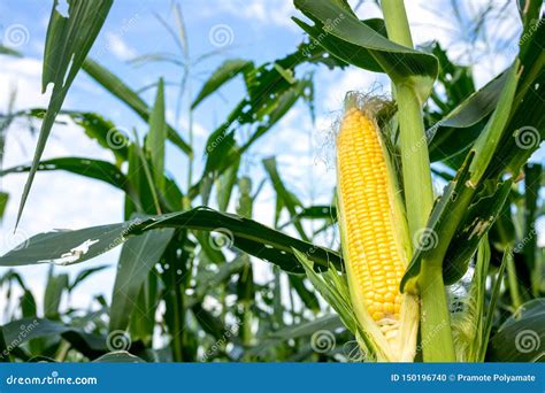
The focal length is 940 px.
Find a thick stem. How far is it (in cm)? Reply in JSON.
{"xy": [414, 160], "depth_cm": 72.2}
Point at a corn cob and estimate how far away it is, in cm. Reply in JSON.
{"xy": [374, 236], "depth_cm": 74.3}
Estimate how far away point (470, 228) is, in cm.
72.5
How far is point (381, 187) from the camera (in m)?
0.766
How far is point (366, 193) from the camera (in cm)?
76.3
